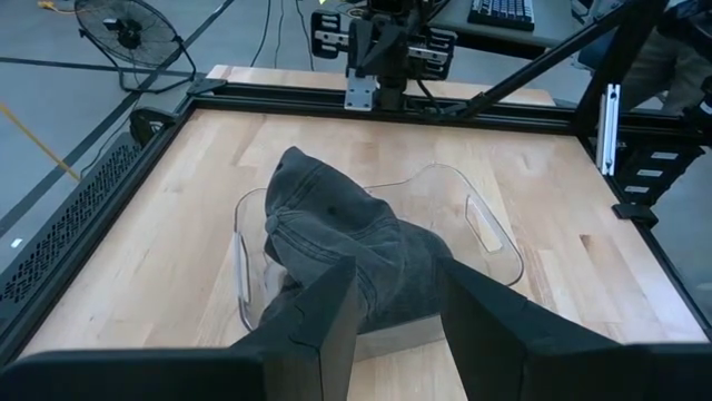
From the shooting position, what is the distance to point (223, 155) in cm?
58.0

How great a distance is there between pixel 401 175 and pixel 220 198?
27.2cm

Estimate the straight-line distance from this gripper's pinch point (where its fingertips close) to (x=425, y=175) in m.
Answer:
0.478

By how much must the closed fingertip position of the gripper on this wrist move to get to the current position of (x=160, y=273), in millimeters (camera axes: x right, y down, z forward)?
(-243, 62, 311)

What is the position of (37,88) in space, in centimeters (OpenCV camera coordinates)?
(-209.8, -75.3, 232.4)

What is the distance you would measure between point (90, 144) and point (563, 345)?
7.997 ft

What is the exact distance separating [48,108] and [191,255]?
8.195 ft

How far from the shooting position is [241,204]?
50.5 cm

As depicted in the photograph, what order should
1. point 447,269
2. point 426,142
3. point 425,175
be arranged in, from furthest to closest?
point 426,142
point 425,175
point 447,269

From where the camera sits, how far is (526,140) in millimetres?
660

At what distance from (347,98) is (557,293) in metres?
0.478

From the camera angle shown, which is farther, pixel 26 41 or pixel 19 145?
pixel 26 41

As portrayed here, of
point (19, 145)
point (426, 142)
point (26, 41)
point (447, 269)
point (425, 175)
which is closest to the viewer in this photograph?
point (447, 269)

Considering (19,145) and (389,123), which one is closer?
(389,123)

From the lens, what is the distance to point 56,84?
2.372 metres

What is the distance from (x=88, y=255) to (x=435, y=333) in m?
0.414

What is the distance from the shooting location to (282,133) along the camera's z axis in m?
0.633

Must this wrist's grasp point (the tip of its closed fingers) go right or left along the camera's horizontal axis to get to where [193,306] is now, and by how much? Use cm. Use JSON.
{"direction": "left", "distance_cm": 19.3}

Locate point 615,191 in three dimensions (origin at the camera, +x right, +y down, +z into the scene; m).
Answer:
(0.411, -0.021, 0.572)

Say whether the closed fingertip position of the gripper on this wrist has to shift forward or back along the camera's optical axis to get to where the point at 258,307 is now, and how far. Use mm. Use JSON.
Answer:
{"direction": "forward", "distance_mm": 288}

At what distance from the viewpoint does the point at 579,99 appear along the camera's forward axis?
2.352 ft

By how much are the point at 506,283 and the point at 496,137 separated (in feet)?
1.055

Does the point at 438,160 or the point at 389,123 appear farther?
the point at 389,123

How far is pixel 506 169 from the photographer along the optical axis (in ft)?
1.950

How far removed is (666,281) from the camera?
0.450m

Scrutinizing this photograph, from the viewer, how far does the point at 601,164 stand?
2.008ft

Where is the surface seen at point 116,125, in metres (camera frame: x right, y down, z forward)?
(-1.420, -0.461, 2.086)
